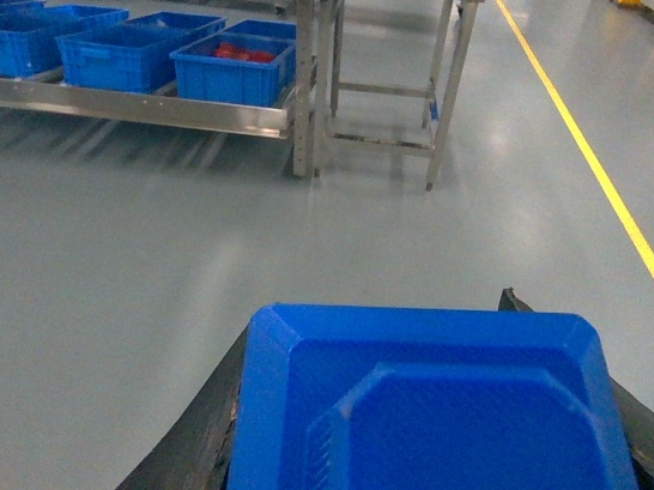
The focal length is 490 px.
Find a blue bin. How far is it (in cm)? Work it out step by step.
Pixel: (206, 77)
Edge pixels: (175, 62), (289, 74)
Size in the image = √((289 - 175)² + (74 - 62)²) = 115 px
Physical size ≈ 39.5 cm
Depth = focal length × physical size / size in the image = 490 × 39.5 / 115 = 168.3 cm
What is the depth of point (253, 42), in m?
1.999
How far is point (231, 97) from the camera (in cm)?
166.8
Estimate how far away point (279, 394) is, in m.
0.061
